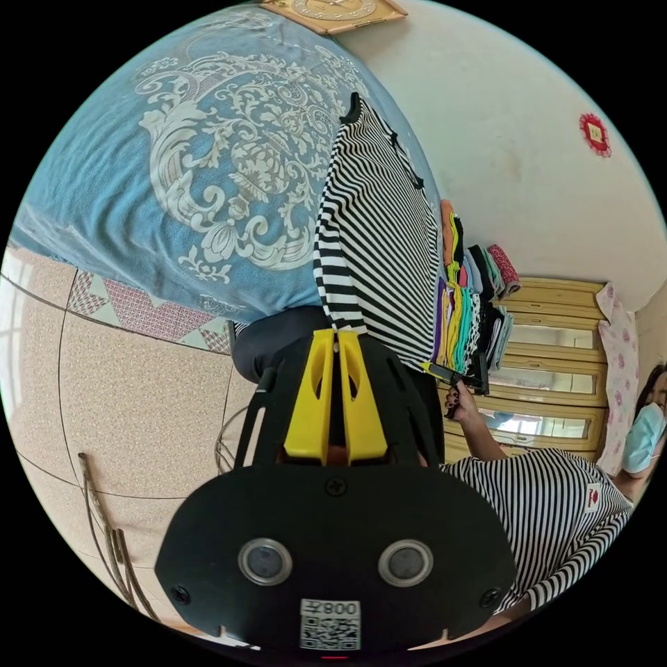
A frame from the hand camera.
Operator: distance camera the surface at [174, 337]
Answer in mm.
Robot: roughly 635 mm
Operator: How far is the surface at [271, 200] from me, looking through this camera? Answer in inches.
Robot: roughly 7.4 in
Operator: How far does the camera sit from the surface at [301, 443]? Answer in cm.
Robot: roughly 6.3 cm
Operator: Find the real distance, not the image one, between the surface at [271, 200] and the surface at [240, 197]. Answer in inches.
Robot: roughly 1.6 in
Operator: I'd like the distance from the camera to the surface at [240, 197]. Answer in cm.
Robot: roughly 15.8 cm
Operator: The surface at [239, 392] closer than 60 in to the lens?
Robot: yes
